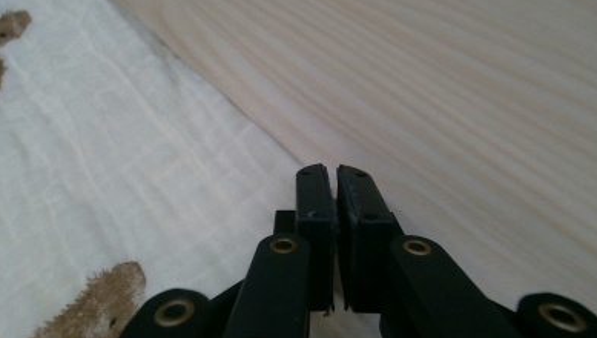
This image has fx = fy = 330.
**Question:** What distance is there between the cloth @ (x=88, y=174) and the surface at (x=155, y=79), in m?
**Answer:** 0.051 m

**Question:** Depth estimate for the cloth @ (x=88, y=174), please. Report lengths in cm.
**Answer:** 12.6 cm

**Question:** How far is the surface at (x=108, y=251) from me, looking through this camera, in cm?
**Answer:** 11.2 cm

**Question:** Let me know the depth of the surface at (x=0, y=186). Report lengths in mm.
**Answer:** 125 mm

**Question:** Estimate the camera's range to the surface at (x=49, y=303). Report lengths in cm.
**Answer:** 10.5 cm

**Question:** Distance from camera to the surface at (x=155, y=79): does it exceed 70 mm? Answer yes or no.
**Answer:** yes

